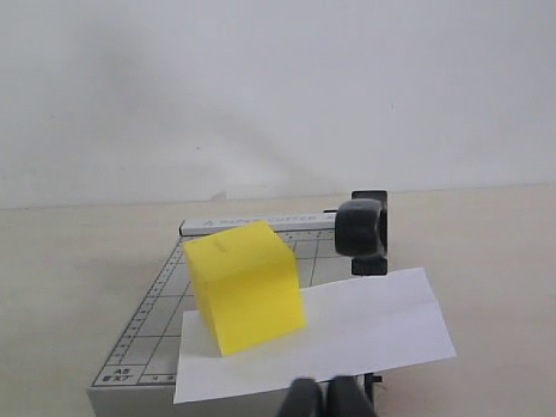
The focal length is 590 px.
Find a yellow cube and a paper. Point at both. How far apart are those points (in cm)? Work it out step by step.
Yellow cube: at (242, 268), depth: about 37.2 cm
Paper: at (370, 323), depth: about 40.4 cm
Offset in the image plane: about 9.2 cm
Depth offset = 40.4 - 37.2 = 3.2 cm
Straight-line distance = sqrt(offset in the image plane^2 + depth offset^2) = sqrt(9.2^2 + 3.2^2) = 9.7 cm
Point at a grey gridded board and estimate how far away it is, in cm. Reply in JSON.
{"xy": [130, 391], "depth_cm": 37.8}
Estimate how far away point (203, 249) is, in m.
0.398
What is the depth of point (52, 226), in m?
0.693
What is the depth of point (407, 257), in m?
0.554
